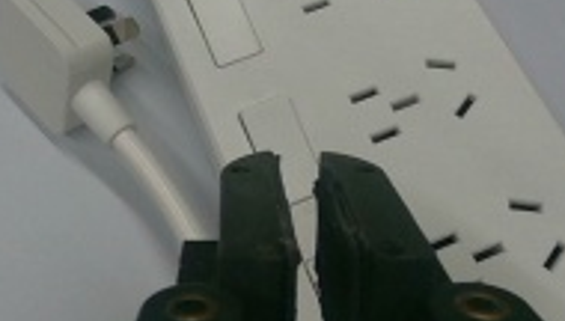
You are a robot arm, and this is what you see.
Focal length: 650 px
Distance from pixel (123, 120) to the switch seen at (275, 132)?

around 1.7 inches

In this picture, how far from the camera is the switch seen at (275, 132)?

around 6.7 inches

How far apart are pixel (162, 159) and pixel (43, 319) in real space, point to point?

around 2.3 inches

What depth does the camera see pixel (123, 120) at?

around 6.9 inches

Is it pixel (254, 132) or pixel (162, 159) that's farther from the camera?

pixel (162, 159)

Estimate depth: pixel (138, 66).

around 8.2 inches

